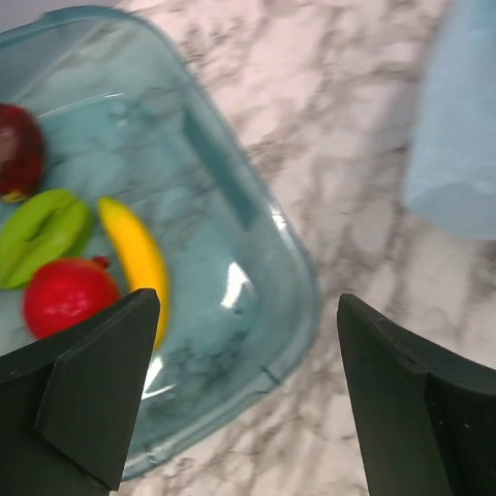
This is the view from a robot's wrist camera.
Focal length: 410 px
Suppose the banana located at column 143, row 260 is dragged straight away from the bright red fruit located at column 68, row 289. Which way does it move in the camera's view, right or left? right
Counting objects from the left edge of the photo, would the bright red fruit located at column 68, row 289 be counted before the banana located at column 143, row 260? yes
